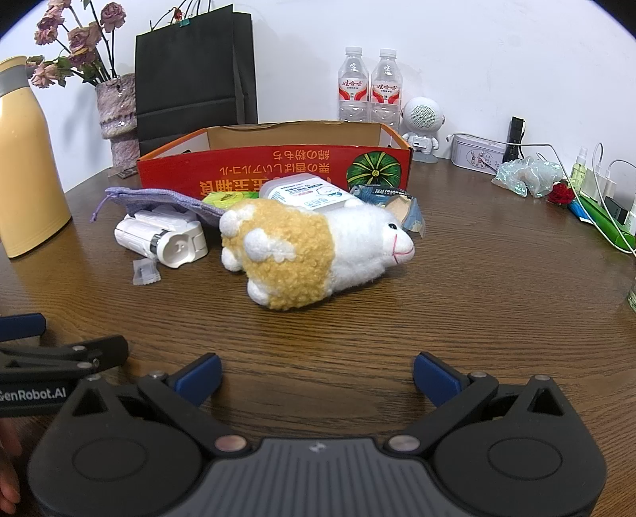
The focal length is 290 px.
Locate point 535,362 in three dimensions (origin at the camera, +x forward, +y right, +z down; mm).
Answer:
(147, 139, 48)

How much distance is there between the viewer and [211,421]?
0.063m

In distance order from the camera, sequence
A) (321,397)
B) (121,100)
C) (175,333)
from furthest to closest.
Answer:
(121,100)
(175,333)
(321,397)

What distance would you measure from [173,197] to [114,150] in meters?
0.561

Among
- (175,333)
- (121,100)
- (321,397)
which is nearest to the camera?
(321,397)

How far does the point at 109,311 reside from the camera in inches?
7.36

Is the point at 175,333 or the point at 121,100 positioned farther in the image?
the point at 121,100

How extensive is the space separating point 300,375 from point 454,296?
12.4cm

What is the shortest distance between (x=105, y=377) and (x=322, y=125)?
47.7cm

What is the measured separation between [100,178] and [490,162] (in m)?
0.872

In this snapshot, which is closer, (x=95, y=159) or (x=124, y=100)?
(x=124, y=100)

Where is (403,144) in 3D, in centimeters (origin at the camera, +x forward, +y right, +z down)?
(29.8, 9.7, -16.2)

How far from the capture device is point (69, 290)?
20.6 centimetres

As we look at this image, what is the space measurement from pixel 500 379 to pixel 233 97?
560 millimetres

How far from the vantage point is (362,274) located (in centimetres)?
18.4

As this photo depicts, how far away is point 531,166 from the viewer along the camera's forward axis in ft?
1.283

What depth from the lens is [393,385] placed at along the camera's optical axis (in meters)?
0.145

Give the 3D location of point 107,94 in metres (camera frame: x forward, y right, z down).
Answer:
(0.423, -0.466, -0.426)

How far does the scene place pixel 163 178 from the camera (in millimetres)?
304

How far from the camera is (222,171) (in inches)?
11.77

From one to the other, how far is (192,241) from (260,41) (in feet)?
1.735

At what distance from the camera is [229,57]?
0.394m

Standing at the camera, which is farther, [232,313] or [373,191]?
[373,191]
